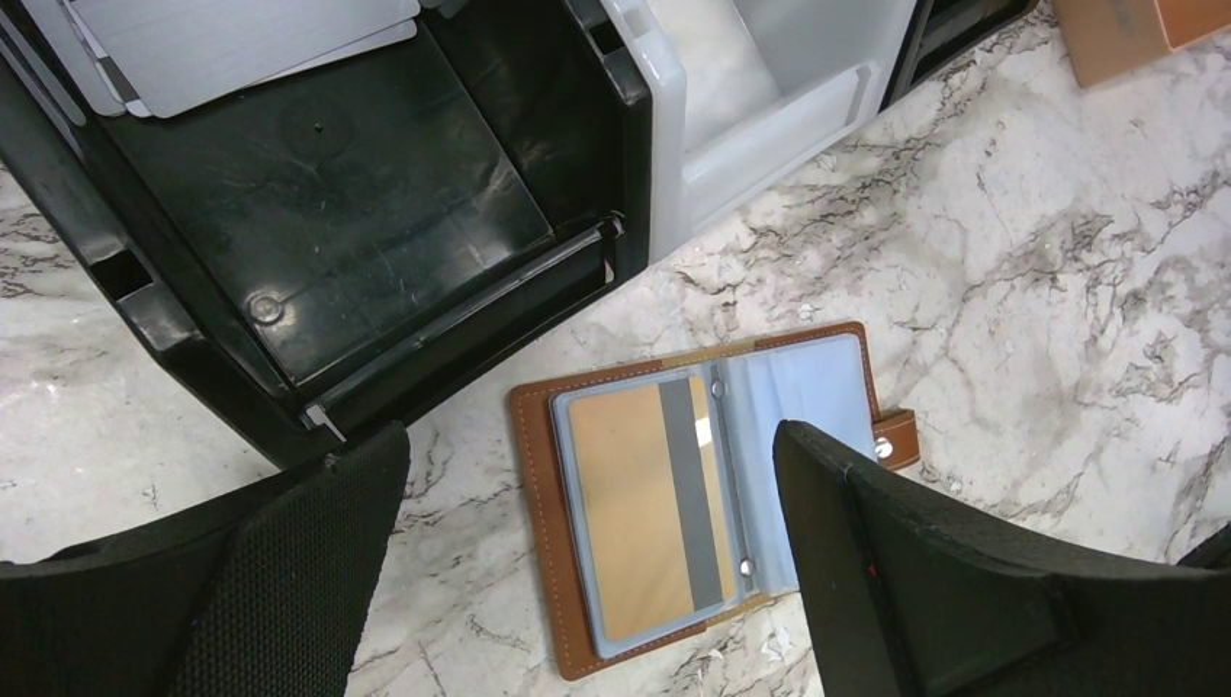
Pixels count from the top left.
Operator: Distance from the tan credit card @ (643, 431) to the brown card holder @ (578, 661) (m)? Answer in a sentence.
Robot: The tan credit card @ (643, 431) lies at a distance from the brown card holder @ (578, 661) of about 0.083 metres.
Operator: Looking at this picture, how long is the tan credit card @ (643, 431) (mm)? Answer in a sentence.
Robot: The length of the tan credit card @ (643, 431) is about 85 millimetres.
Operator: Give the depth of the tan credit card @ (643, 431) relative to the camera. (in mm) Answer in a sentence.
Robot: The distance between the lens and the tan credit card @ (643, 431) is 225 millimetres.
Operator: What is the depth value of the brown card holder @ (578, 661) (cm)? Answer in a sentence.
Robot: Relative to the camera, the brown card holder @ (578, 661) sits at a depth of 21.8 centimetres.
